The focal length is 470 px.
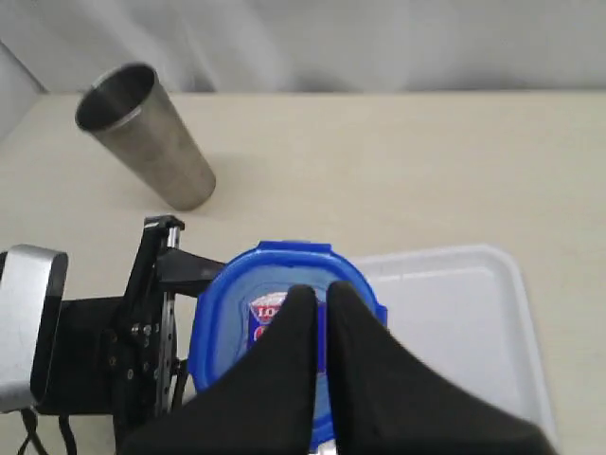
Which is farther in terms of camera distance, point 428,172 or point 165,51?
point 165,51

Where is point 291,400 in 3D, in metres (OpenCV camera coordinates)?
(-0.002, 0.026, 0.064)

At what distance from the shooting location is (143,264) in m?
0.262

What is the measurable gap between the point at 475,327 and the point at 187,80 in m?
0.507

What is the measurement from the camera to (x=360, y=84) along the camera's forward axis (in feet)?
1.880

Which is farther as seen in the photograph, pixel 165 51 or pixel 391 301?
pixel 165 51

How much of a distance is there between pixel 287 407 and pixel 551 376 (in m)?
0.346

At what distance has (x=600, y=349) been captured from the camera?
1.118ft

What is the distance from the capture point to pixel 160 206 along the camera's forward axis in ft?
1.879

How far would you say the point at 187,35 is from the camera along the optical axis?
1.960ft

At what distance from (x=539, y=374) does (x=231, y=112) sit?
470 millimetres

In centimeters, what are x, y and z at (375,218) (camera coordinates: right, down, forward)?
(7.3, 0.9, 46.4)

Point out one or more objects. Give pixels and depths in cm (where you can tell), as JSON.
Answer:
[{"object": "tumbler", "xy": [147, 137], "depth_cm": 45.6}, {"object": "tray", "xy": [454, 323], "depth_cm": 38.3}, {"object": "lid", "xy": [228, 314]}]

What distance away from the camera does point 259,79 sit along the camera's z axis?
2.039 feet

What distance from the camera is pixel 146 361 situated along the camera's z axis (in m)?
0.254

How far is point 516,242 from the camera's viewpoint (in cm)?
40.5

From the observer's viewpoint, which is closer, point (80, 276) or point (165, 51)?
point (80, 276)

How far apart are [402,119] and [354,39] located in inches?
4.10
